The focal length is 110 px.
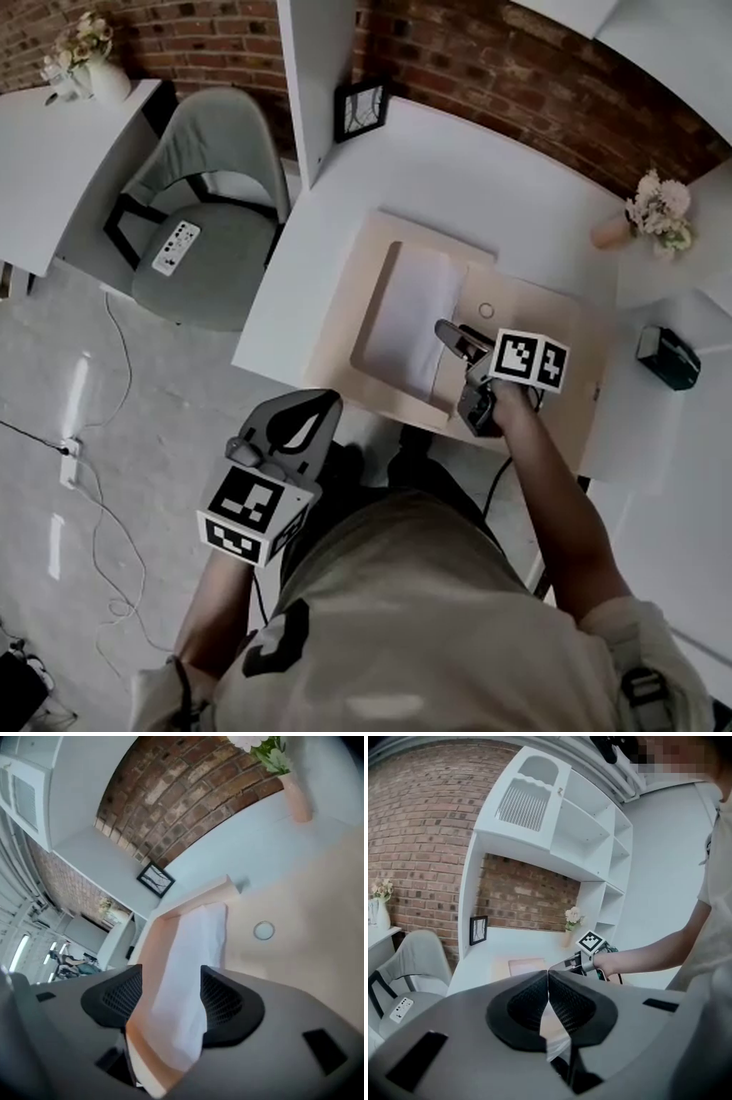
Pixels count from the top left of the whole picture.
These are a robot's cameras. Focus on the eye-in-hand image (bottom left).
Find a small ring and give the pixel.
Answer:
[263,930]

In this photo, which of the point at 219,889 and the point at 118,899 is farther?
the point at 118,899

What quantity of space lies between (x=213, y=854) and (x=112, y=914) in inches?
39.97

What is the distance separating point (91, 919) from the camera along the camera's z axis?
72.21 inches

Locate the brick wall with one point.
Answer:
[178, 799]

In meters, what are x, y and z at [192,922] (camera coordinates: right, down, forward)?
(0.026, 0.011, 0.253)

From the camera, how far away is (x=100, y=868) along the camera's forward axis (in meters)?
0.334

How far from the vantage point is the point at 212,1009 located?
0.072 metres

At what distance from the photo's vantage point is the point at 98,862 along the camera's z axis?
13.13 inches

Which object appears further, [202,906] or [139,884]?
[139,884]

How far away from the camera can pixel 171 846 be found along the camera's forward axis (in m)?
0.459

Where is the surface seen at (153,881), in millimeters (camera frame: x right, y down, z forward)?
(-131, -170, 483)

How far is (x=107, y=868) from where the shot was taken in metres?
0.359

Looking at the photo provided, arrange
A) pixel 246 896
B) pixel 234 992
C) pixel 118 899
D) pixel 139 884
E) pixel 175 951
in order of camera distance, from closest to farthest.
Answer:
1. pixel 234 992
2. pixel 246 896
3. pixel 175 951
4. pixel 118 899
5. pixel 139 884

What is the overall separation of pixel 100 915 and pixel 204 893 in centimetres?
184.6

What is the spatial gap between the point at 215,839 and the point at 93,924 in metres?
2.560

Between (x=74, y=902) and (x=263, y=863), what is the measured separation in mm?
2364

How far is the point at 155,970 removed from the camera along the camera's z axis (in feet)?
0.714

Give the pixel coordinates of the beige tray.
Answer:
(314, 942)

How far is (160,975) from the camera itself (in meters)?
0.220
